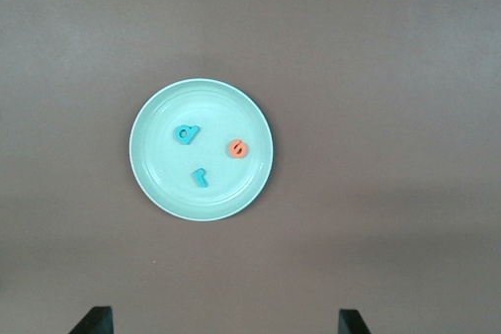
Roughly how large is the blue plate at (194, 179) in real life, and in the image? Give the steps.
Physical size ≈ 19.7 cm
Edge pixels: (129, 150), (272, 150)
Apparent size = 272 - 129 = 143 px
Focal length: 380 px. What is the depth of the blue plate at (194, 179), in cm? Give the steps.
Distance = focal length * physical size / apparent size = 380 * 19.7 / 143 = 52.3 cm
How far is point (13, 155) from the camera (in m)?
0.55
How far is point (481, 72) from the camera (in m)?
0.53
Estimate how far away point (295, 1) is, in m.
0.52
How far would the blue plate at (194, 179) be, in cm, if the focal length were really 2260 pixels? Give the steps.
Distance = focal length * physical size / apparent size = 2260 * 19.7 / 143 = 311.3 cm
